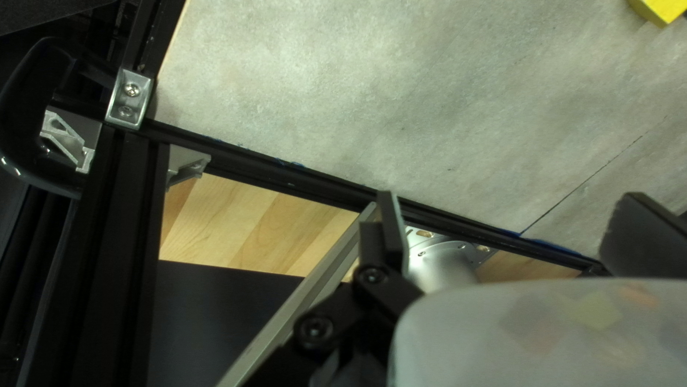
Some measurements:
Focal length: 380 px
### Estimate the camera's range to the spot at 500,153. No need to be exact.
15 inches.

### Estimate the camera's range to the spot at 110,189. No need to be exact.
8 inches.

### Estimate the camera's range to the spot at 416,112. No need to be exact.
13 inches.

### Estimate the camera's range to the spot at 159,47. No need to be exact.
9 inches.

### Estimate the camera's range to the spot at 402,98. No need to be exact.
12 inches.

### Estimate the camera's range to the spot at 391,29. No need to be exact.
10 inches.

